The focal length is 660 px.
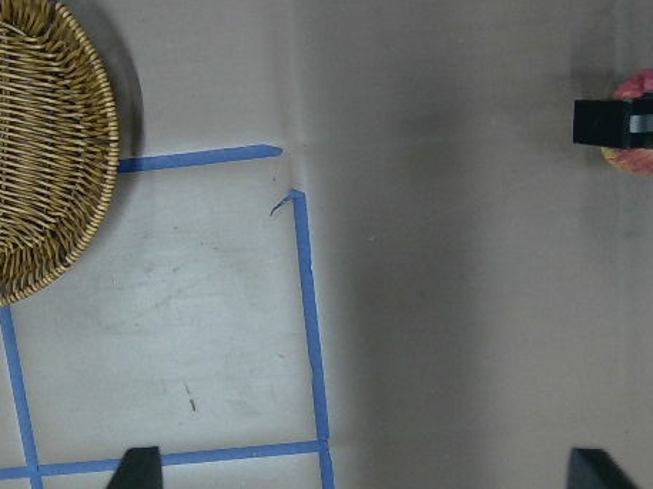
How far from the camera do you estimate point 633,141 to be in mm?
369

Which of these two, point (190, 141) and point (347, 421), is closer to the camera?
point (190, 141)

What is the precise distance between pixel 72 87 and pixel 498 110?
0.307 meters

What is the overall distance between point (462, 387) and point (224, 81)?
29.3 cm

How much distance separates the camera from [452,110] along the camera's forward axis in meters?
0.484

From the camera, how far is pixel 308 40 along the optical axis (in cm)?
47.2

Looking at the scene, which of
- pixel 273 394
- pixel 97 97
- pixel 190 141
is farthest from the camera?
pixel 273 394

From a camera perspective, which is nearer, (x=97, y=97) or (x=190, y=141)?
(x=97, y=97)

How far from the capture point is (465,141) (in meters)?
0.487

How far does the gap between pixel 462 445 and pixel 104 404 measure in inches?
11.14

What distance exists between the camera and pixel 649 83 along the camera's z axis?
44.0cm

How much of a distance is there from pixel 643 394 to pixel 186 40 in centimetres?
43.9

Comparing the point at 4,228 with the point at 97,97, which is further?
the point at 4,228

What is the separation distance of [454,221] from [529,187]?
6.0 centimetres

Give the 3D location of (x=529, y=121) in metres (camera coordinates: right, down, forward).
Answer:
(0.148, -0.089, 0.487)

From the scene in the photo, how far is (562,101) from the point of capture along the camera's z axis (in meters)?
0.486

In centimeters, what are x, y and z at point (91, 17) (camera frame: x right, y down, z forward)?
(-16.7, -16.2, 46.4)

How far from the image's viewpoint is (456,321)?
508mm

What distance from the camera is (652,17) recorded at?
0.480 m

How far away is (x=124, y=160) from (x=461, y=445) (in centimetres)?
34.0

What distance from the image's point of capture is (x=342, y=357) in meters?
0.509

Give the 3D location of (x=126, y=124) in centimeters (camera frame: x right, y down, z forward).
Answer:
(-14.6, -8.8, 47.7)

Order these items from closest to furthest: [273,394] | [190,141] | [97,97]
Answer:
[97,97]
[190,141]
[273,394]
